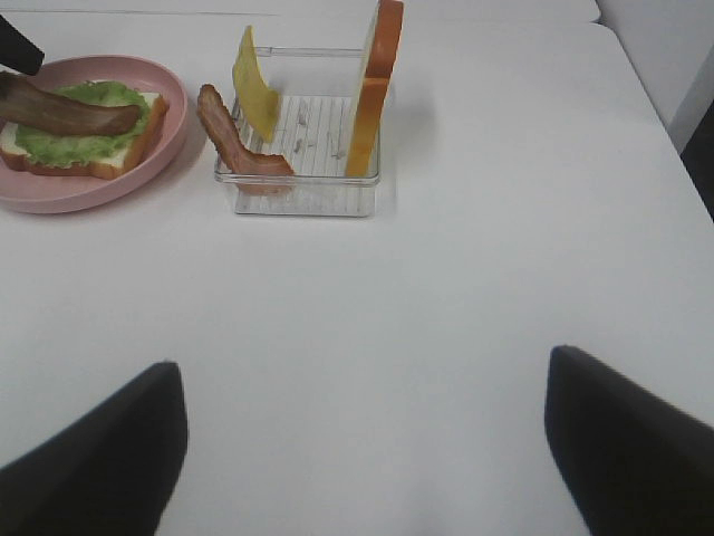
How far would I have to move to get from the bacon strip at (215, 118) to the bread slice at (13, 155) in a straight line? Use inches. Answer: My estimate is 7.8 inches.
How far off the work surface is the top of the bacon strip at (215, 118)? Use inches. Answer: It reaches 3.5 inches.
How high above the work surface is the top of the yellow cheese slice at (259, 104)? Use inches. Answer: It reaches 2.6 inches.
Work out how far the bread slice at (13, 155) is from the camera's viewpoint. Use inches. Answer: Close to 19.4 inches.
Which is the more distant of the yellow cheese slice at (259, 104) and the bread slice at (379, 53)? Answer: The yellow cheese slice is further away.
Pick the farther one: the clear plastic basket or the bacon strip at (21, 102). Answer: The clear plastic basket is the more distant one.
